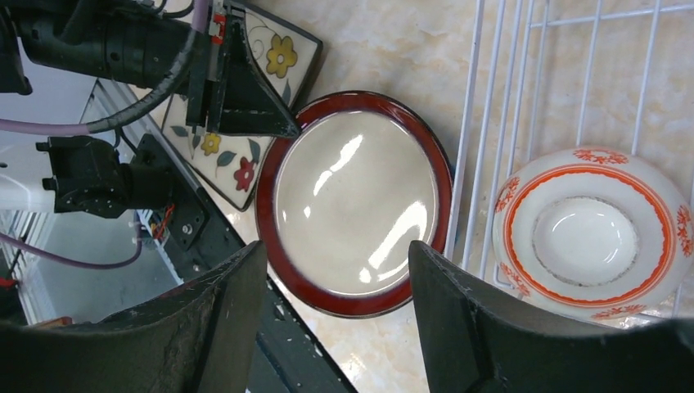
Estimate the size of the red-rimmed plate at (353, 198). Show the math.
Physical size ≈ 20.3 cm
Edge pixels: (336, 314), (368, 92)
Size in pixels = √((368 - 336)² + (314 - 92)²) = 224 px
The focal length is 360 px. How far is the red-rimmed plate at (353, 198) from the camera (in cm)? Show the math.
Distance from the camera = focal length · physical size / size in pixels = 360 · 20.3 / 224 = 32.6 cm
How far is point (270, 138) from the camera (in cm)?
39.7
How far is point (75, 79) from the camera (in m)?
0.622
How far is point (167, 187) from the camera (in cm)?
49.1
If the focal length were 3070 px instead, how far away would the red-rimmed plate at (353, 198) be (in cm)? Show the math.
Distance from the camera = focal length · physical size / size in pixels = 3070 · 20.3 / 224 = 278.2 cm
